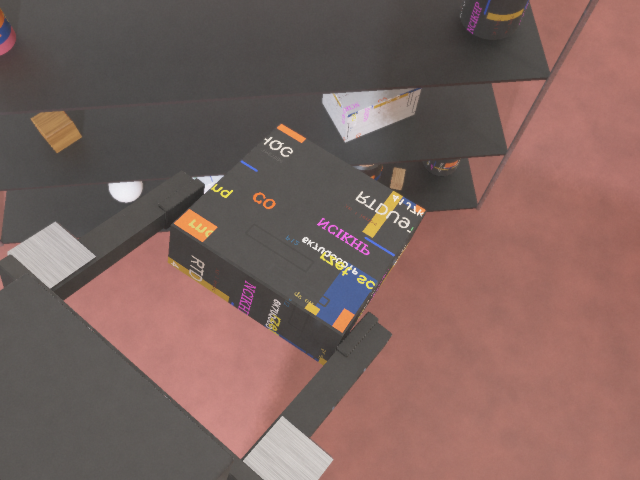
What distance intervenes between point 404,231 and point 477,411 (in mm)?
808

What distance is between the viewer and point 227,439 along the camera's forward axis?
97.4cm

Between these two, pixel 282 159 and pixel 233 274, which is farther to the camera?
pixel 282 159

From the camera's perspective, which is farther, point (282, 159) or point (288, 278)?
point (282, 159)

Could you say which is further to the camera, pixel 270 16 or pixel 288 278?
pixel 270 16

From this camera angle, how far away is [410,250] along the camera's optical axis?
1105 millimetres

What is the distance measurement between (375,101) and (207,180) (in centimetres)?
32.9

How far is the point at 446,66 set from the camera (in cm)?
80.1

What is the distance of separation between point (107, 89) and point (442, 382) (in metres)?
0.66

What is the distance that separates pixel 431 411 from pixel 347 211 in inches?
31.44

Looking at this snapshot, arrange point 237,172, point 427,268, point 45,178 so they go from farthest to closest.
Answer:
point 427,268 > point 45,178 > point 237,172

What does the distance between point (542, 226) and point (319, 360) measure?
0.97 metres

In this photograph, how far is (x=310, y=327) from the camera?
0.783 ft

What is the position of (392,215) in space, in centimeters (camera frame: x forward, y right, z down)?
(27.3, 3.1, -1.1)

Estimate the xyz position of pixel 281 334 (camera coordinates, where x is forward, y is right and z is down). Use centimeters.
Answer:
(25.3, -1.5, 3.8)

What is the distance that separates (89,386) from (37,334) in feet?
0.08

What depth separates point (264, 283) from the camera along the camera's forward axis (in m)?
0.24

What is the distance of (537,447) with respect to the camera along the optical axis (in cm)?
97.8

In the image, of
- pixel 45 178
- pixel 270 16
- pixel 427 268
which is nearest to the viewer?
pixel 270 16

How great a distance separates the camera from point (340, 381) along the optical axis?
22.9 cm

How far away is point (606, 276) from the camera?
1.09 meters

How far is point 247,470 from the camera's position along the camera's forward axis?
0.20 meters

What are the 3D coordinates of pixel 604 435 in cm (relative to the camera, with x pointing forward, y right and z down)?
(98.7, 44.4, 30.5)
